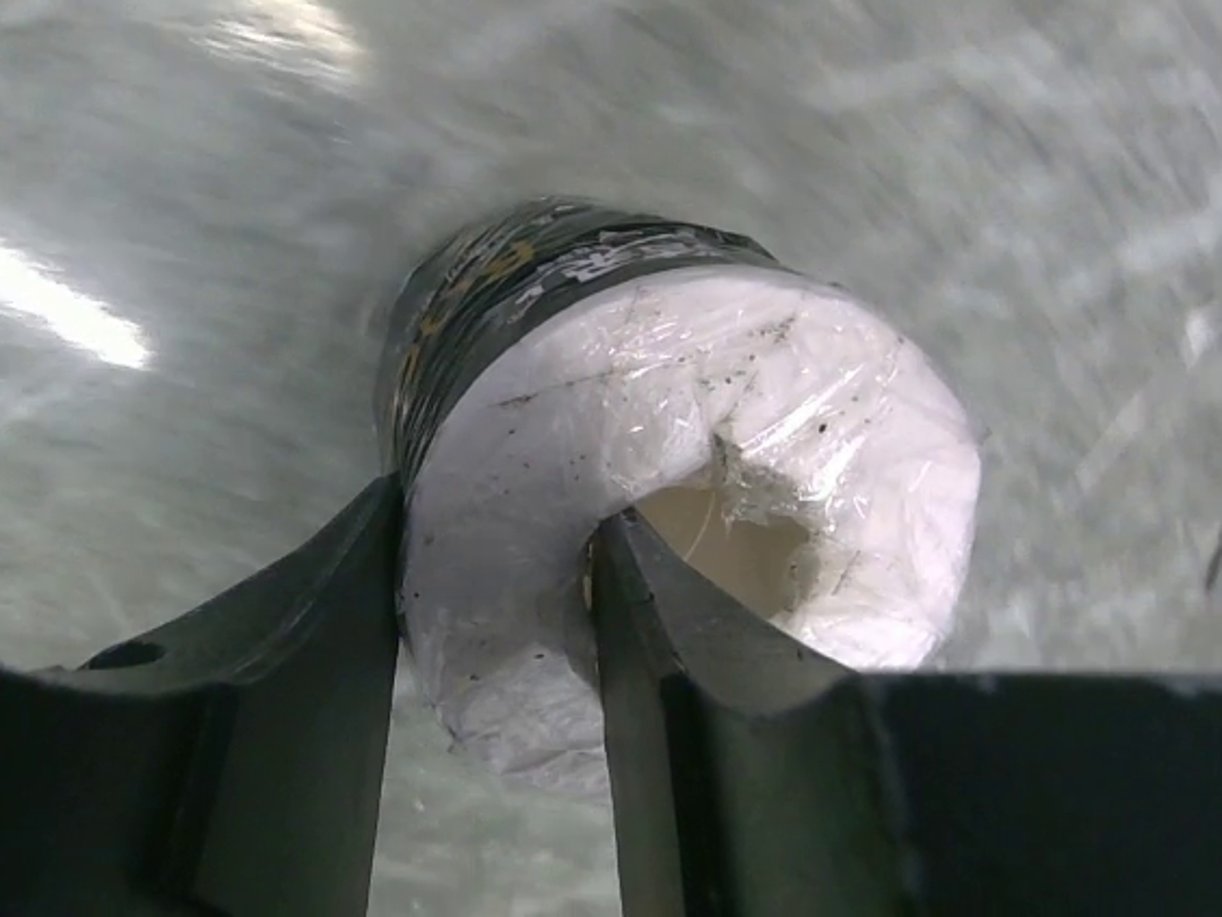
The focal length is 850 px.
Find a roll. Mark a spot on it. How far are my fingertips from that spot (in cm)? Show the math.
Where the fingertips would meet: at (505, 503), depth ≈ 14.9 cm
Roll: at (592, 363), depth ≈ 11.9 cm
Ahead = object depth − fingertip depth = 11.9 − 14.9 = -3.0 cm
Right of the fingertips ≈ 1.3 cm
Down from the fingertips ≈ -2.3 cm
Straight-line distance = √(ahead² + right² + down²) = √((-3.0)² + 1.3² + (-2.3)²) = 4.0 cm
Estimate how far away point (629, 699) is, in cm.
9.2
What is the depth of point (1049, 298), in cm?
28.9
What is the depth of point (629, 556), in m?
0.108
